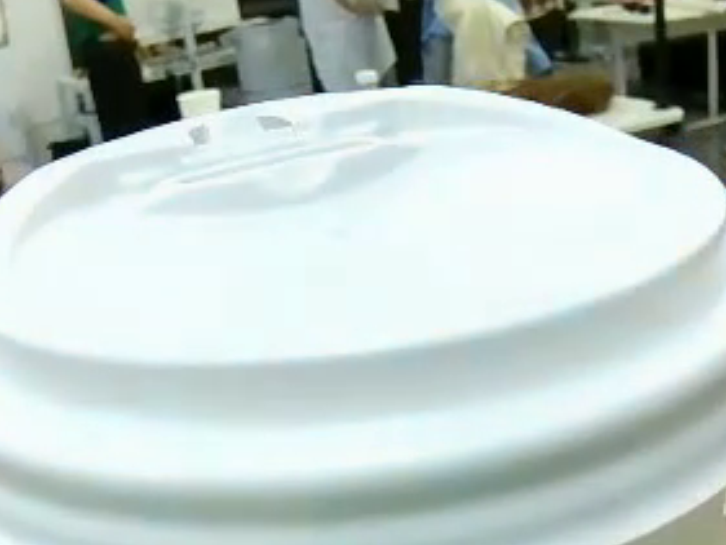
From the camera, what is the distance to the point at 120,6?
432.8 centimetres

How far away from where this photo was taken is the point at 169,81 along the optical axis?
4.87 metres

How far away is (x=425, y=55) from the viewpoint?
3.03m

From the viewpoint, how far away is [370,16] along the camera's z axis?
10.746 feet

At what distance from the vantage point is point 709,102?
503.8 cm

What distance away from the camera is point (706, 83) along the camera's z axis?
506.6cm

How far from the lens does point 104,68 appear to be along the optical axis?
433.4 centimetres

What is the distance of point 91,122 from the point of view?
5.14 metres

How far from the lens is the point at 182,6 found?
4990 millimetres
